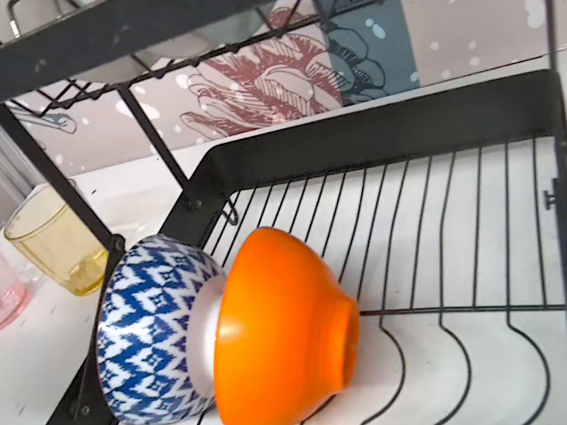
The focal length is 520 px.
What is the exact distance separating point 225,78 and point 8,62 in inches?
18.45

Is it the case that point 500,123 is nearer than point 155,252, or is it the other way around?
point 155,252

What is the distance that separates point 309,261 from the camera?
0.905 ft

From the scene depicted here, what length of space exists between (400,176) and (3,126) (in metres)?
0.282

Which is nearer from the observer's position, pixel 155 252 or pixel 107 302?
pixel 107 302

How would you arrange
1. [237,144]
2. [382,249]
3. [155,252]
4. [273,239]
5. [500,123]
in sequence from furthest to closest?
[237,144] > [500,123] > [382,249] > [155,252] > [273,239]

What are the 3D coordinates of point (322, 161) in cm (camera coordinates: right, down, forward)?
(3.2, -3.9, 45.7)

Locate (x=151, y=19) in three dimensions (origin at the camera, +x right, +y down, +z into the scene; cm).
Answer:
(-4.2, -5.5, 16.5)

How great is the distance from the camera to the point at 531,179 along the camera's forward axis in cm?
37.3

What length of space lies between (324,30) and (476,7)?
150 millimetres

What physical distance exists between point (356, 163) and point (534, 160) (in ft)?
0.433

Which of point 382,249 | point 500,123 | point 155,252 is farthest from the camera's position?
point 500,123

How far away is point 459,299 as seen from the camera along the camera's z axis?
317 millimetres

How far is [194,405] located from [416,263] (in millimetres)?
164

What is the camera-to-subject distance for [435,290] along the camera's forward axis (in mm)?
325

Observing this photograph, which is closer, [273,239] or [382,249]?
[273,239]

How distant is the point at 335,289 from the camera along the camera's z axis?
0.918 feet

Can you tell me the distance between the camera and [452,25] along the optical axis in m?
0.545

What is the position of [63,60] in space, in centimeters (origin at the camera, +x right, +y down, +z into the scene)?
(-7.8, -4.9, 18.4)

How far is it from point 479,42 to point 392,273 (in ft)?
0.989

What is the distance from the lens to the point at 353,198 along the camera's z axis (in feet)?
1.392

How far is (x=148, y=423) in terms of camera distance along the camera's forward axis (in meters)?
0.295

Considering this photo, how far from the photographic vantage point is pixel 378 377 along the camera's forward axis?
0.301 meters
